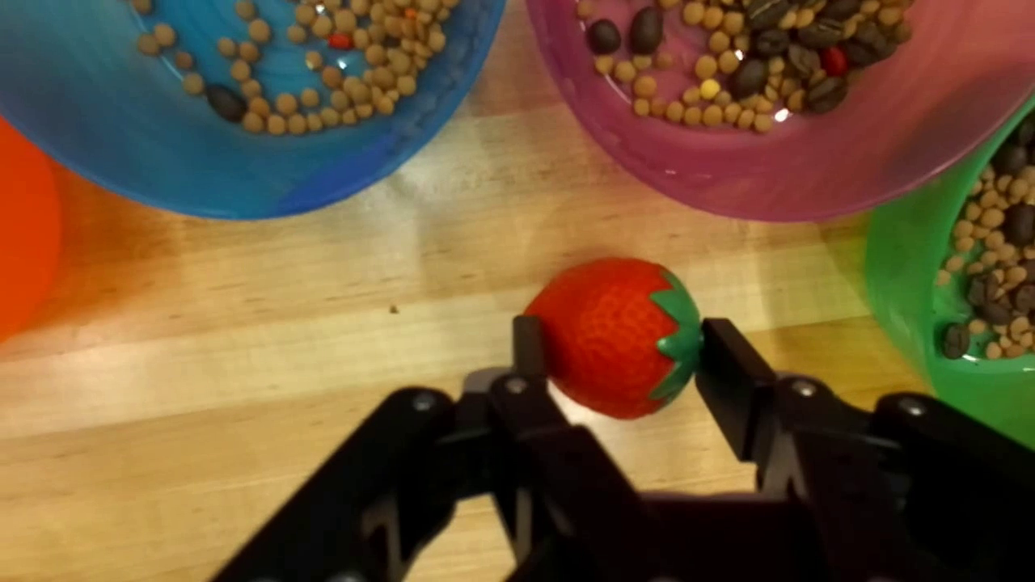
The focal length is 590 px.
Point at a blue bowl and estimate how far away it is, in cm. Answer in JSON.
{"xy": [227, 177], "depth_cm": 14.6}
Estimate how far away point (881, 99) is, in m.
0.156
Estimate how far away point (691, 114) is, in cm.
16.4
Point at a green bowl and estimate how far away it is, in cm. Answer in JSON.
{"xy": [906, 283], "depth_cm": 14.8}
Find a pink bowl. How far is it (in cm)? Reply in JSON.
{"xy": [711, 175], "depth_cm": 15.6}
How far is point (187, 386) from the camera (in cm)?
19.2
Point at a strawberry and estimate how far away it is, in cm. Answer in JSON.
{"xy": [603, 335], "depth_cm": 14.9}
